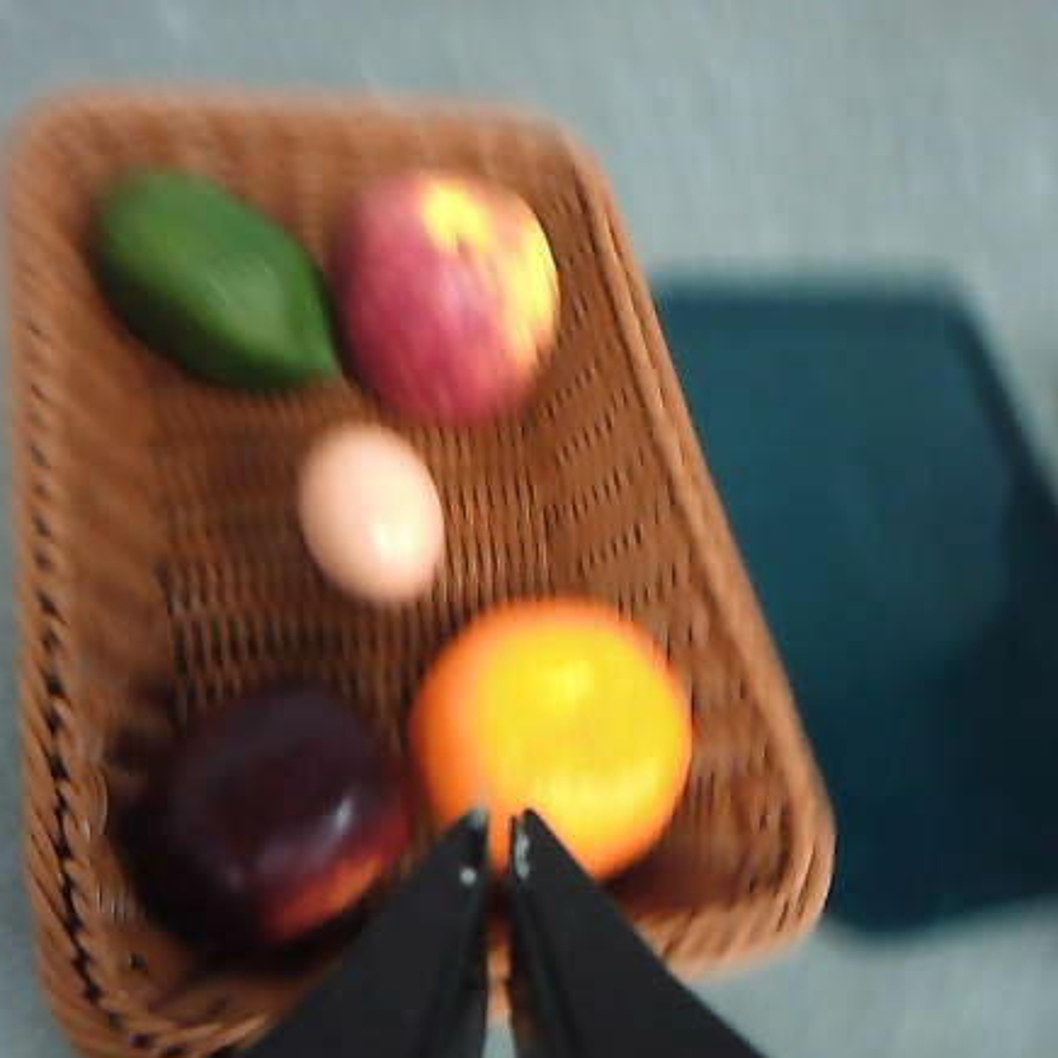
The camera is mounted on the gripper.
In normalised coordinates running from -1 at the left edge to +1 at the right edge, is the dark maroon apple seen at (275, 818)'s horizontal coordinate negative or positive? Negative.
Should the camera swing left or right to carry the basket seen at (173, 595) away from the centre of the view? Right.
To blur out the dark maroon apple seen at (275, 818) for privacy, which half of the image should I blur, right or left? Left.
Where should a text box go to avoid covering the basket seen at (173, 595), right or left? Right.
